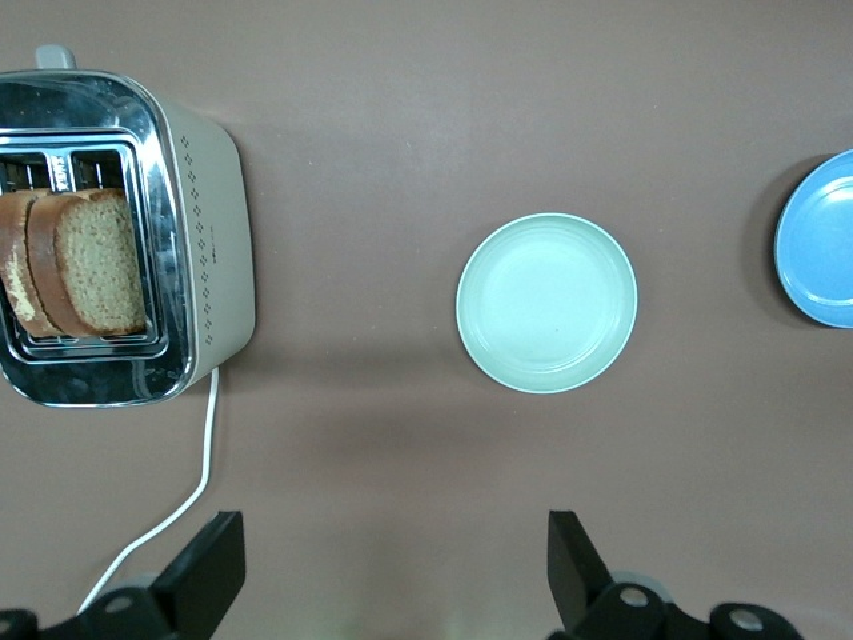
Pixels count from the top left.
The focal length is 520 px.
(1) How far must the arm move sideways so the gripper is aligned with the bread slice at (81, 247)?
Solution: That's 23.2 centimeters left.
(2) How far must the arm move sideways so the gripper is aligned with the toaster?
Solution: That's 23.8 centimeters left.
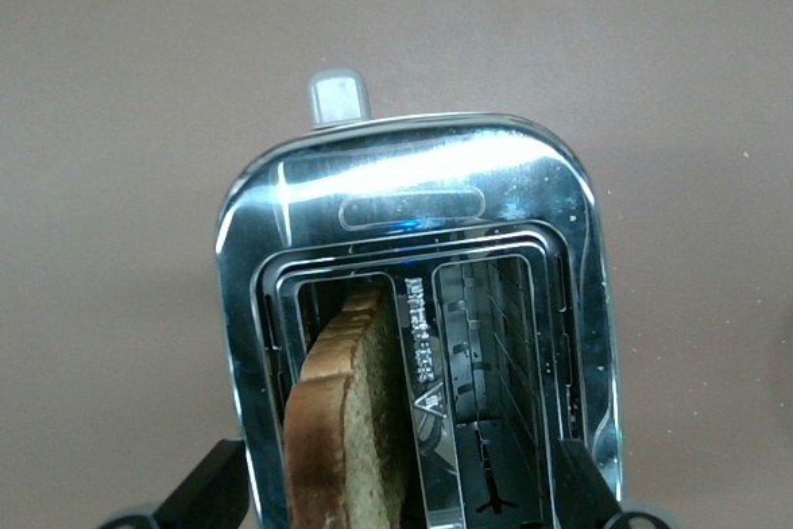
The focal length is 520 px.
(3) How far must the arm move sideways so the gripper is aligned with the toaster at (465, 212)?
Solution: That's 2.1 centimeters right.
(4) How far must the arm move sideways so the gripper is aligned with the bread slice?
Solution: That's 1.8 centimeters left.
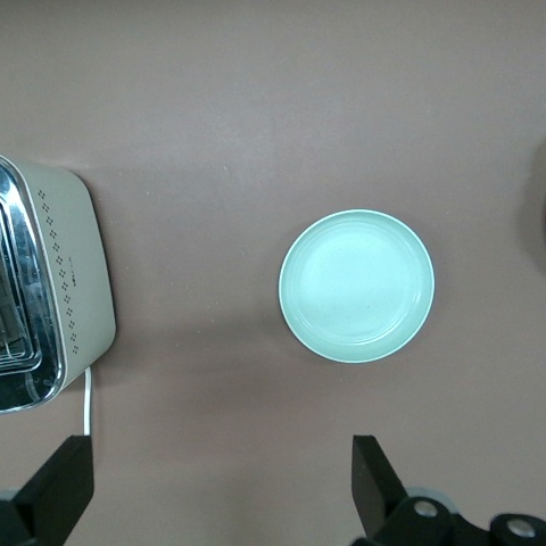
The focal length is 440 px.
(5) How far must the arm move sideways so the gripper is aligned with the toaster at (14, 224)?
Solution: That's 20.6 centimeters left.
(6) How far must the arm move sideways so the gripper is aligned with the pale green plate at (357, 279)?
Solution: That's 14.9 centimeters right.
